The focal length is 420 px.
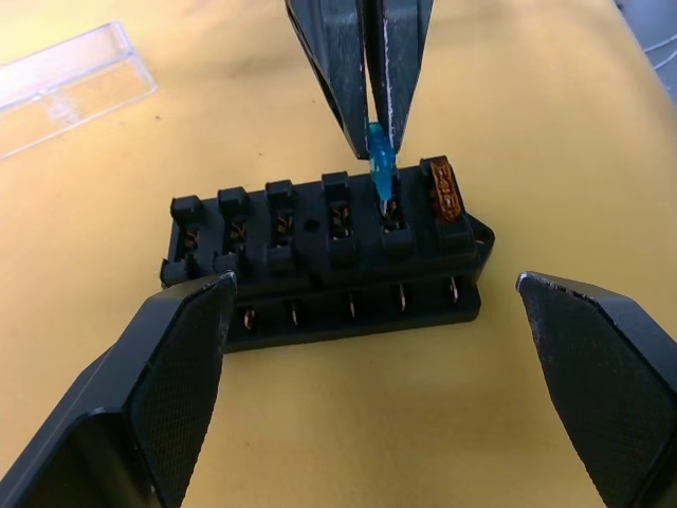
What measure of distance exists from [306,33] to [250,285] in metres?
0.064

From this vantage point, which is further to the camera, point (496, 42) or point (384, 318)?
point (496, 42)

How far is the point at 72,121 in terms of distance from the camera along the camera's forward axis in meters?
0.214

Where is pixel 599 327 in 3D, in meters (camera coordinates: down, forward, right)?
(0.013, 0.072, 0.046)

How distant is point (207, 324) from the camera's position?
8.4 cm

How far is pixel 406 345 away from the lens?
5.13 inches

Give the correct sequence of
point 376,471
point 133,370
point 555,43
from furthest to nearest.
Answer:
1. point 555,43
2. point 376,471
3. point 133,370

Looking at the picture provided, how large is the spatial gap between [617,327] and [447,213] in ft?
0.174

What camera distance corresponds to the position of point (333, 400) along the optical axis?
0.124 metres

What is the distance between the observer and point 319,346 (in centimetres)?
13.5

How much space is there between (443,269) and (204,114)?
14.6 centimetres

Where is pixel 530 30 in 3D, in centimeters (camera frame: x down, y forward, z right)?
(-11.2, 20.8, 9.8)

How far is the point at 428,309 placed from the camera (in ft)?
0.396

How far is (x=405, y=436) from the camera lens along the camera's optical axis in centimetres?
11.5

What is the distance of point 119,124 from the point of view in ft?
0.680

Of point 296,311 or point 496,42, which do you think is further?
point 496,42

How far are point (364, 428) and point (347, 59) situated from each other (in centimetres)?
9.5

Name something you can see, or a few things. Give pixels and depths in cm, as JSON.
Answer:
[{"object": "orange fuse", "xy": [446, 191], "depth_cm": 11.6}, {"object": "blue fuse", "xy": [381, 169], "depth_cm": 10.3}]
